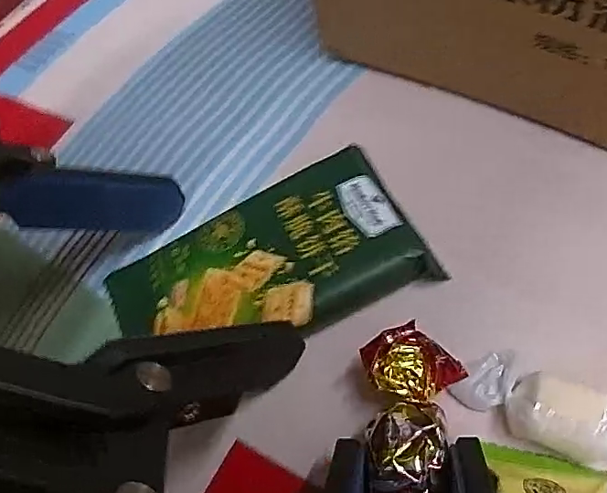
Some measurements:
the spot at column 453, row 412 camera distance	5.0 inches
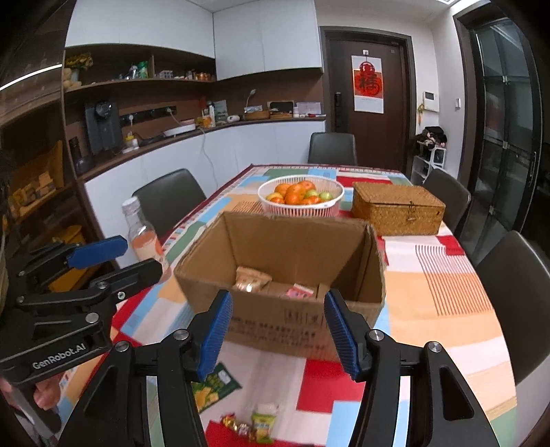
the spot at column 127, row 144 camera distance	42.9 inches
